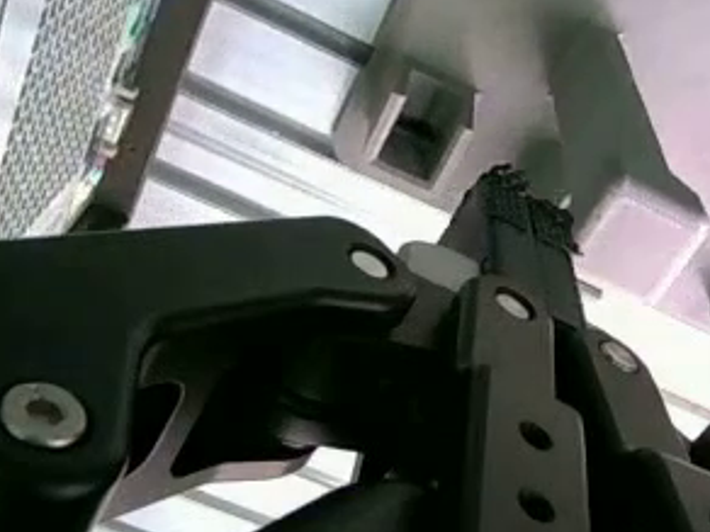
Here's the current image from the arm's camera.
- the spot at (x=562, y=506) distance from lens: 8.4 cm
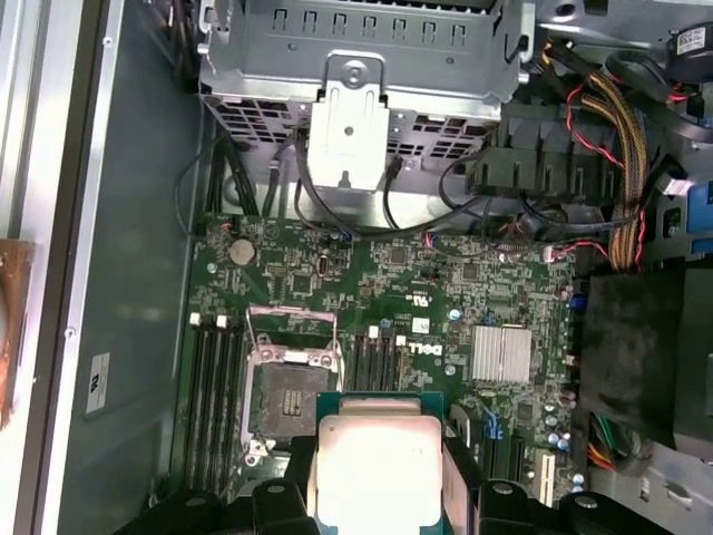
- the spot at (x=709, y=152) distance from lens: 26.0 cm
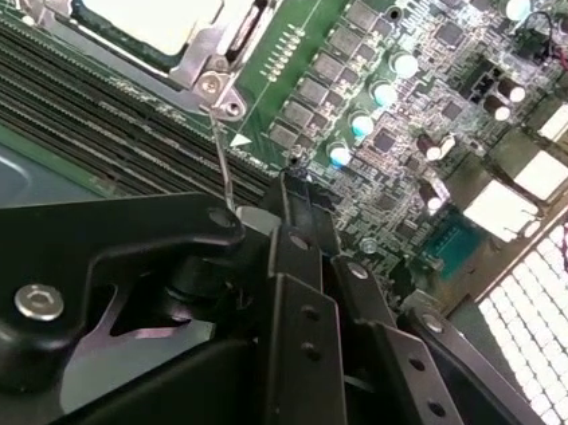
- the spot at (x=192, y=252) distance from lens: 10.3 cm
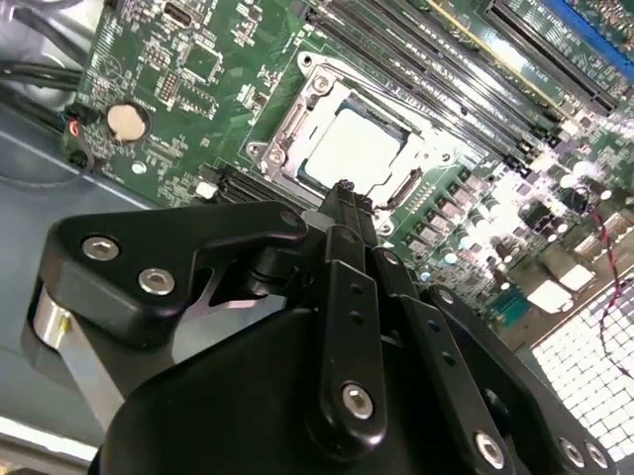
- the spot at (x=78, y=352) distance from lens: 7.0 cm
